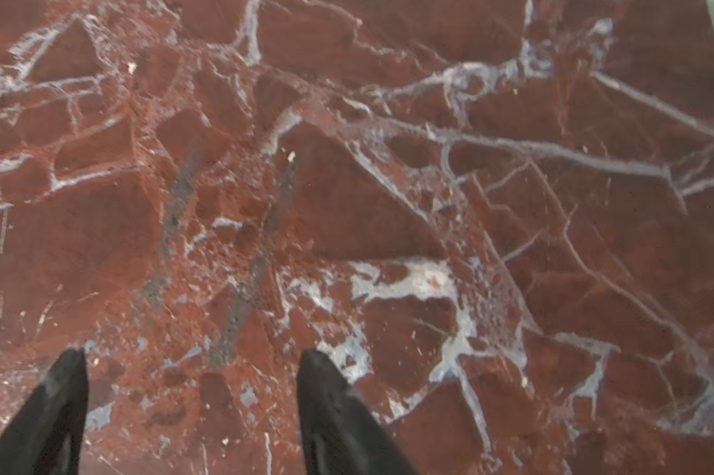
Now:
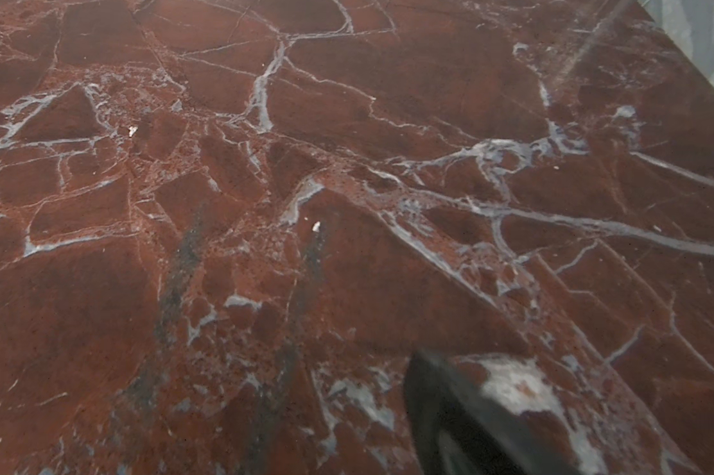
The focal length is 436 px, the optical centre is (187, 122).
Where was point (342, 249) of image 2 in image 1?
[311, 176]
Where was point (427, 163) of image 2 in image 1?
[397, 91]
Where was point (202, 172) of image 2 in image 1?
[195, 108]
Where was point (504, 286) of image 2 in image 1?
[438, 203]
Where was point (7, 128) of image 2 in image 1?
[18, 69]
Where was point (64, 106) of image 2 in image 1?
[67, 43]
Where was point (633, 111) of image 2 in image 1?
[610, 25]
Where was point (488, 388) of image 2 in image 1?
[406, 282]
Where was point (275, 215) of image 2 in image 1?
[257, 147]
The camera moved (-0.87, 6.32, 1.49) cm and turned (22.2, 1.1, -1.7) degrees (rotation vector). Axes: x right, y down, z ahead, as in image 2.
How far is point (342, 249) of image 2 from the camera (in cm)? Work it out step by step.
Same point in image 1: (311, 176)
Lens distortion: small, but non-square pixels can throw off triangulation
Estimated depth ≈ 19.3 cm
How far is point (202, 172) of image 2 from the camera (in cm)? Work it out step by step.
Same point in image 1: (195, 108)
Lens distortion: small
Without the rotation = (195, 108) rotated by (-22.2, -1.1, 1.7) degrees = (185, 284)
Shift in y = 284 − 172 = 112 px
Pixels from centre = 284 − 122 = 162 px
Depth = (focal length × move down − pixels from centre × move ahead) ÷ shift = (436 × 6.32 − 162 × 1.49) ÷ 112 = (2755.52 − 241.38) ÷ 112 = 2514.14 ÷ 112 = 22.4 cm
